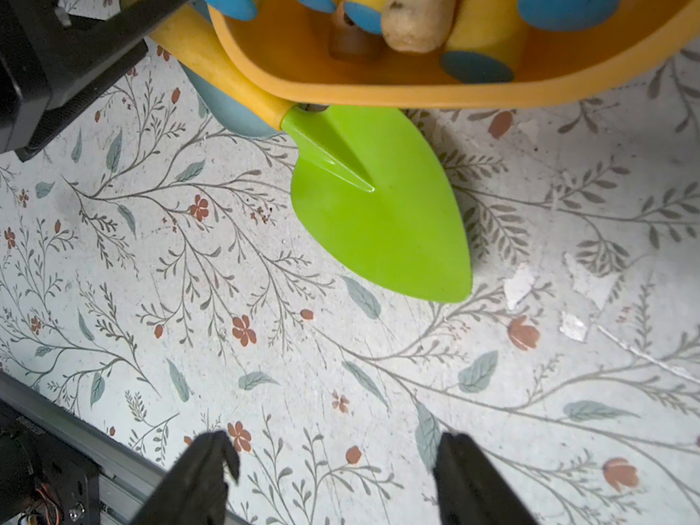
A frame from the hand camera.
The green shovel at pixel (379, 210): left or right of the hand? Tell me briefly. Right, I think.
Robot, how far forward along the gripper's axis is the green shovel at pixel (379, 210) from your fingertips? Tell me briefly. 122 mm from the fingertips.
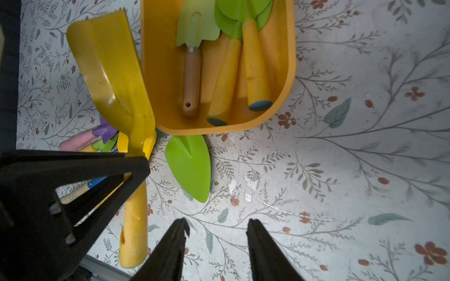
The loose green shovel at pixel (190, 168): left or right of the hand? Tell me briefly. Left, I think.
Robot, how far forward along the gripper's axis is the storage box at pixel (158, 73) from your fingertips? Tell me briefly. 159 mm from the fingertips.
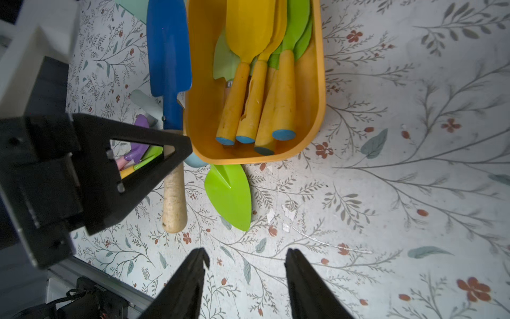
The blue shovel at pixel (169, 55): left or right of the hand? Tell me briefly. Left, I think.
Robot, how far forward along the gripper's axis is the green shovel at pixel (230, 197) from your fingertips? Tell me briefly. 150 mm from the fingertips.
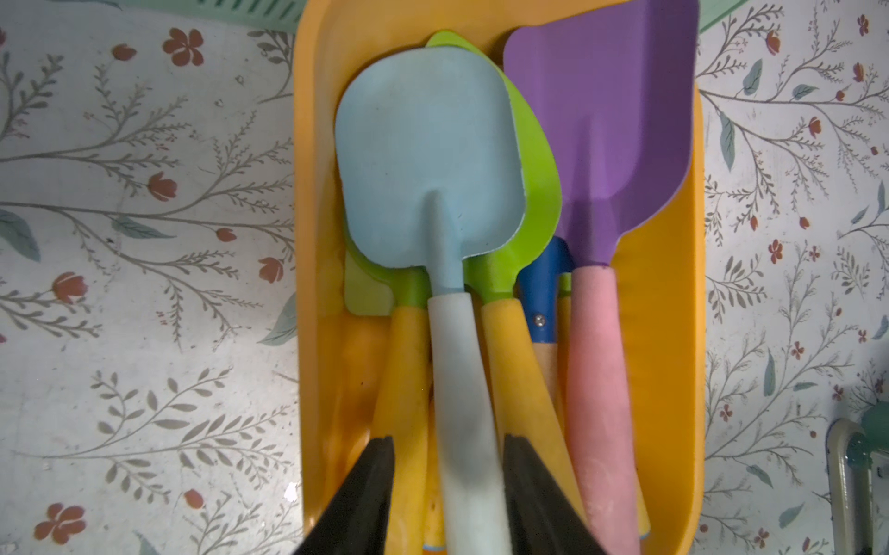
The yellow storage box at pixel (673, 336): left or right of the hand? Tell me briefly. Right, I think.
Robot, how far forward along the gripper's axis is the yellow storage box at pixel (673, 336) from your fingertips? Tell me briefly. 53 mm from the fingertips.
